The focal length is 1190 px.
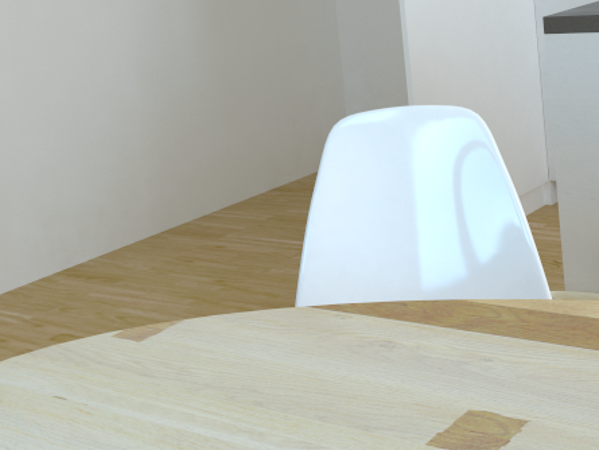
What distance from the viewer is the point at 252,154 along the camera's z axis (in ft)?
18.0

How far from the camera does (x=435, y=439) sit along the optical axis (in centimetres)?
119

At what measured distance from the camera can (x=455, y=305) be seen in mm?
1556

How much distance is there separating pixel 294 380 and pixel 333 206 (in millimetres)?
694

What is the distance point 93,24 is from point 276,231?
1.11 meters

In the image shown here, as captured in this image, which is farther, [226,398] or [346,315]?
[346,315]

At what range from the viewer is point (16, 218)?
14.4 feet

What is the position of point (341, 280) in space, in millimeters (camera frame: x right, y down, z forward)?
(68, 91, 2026)

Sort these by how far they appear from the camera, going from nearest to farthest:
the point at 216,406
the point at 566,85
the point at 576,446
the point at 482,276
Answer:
the point at 576,446
the point at 216,406
the point at 482,276
the point at 566,85

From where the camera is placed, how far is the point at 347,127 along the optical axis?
203cm

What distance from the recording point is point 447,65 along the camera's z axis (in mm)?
4166

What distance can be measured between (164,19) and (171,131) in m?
0.48

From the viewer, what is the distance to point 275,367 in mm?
1403

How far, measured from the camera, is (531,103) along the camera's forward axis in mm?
4700

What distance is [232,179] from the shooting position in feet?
17.7

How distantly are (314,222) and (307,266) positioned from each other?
7 centimetres

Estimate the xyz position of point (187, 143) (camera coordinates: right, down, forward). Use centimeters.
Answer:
(-48, -35, 513)

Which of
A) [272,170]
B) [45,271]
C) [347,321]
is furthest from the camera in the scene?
[272,170]

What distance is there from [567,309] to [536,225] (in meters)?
3.16

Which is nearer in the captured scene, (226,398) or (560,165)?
(226,398)

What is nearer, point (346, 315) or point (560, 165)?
point (346, 315)

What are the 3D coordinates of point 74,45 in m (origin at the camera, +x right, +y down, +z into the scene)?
(-0.87, -0.69, 4.55)

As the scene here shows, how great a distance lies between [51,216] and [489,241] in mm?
2836
